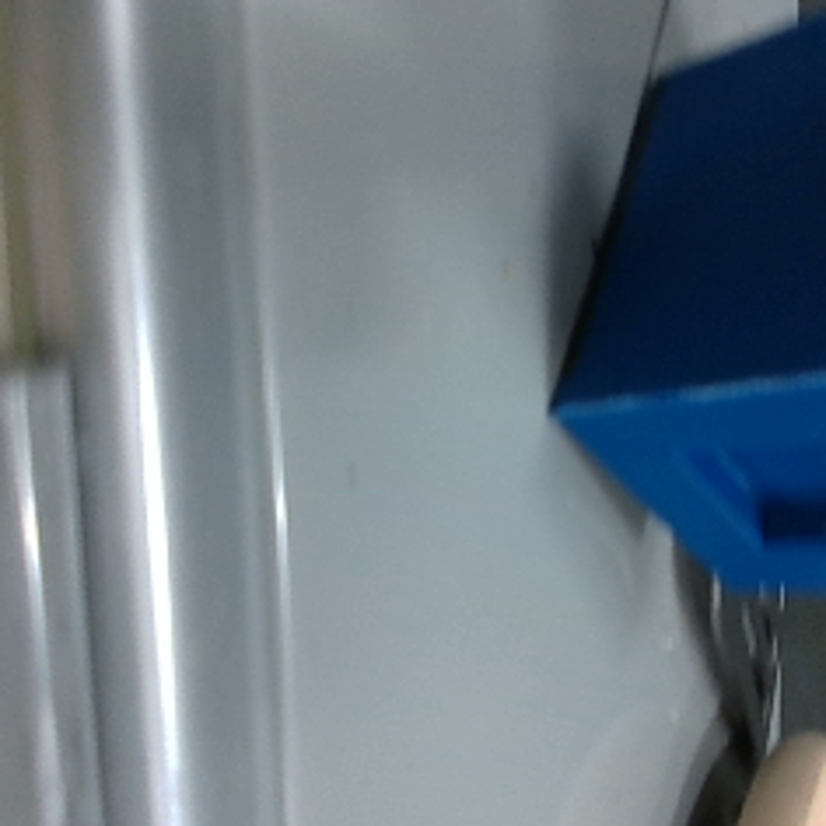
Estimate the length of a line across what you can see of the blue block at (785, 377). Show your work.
True size: about 6.2 cm
Endpoints: (785, 33), (785, 582)
Size in pixels = 582 - 33 = 549 px
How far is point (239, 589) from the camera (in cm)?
7.1
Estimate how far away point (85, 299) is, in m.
0.062
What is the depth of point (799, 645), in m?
0.379
